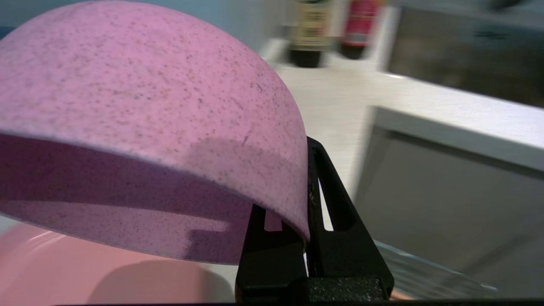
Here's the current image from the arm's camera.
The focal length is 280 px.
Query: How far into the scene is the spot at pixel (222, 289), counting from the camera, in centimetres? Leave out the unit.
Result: 24.5
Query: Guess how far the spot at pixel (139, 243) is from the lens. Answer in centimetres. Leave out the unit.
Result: 17.7
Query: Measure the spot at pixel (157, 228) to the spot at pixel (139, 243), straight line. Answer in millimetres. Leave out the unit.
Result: 14
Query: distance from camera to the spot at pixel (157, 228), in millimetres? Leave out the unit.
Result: 181
